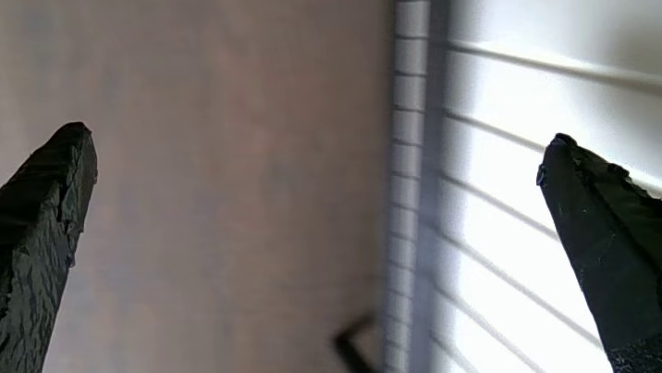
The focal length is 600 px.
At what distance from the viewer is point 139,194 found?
43.5 cm

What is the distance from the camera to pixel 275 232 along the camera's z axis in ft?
1.601

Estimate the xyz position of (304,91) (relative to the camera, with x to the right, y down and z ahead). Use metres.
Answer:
(-0.022, -0.073, 0.456)

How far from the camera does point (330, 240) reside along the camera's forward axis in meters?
0.509

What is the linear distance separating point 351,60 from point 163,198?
0.179 meters

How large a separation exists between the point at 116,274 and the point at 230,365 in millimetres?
137

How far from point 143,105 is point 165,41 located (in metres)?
0.048

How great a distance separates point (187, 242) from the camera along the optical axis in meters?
0.463

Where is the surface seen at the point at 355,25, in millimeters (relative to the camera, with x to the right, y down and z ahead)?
(17, -121, 453)

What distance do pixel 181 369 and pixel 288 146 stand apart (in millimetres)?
215

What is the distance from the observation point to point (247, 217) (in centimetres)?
47.4

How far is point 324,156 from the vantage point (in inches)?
18.88

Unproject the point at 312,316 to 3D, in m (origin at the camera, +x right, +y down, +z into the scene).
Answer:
(-0.019, 0.115, 0.530)

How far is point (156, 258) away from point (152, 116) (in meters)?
0.115

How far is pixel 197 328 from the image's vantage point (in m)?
0.493

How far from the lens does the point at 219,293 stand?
48.9cm

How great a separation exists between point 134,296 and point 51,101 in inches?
6.62

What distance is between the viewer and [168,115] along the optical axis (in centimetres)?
42.3
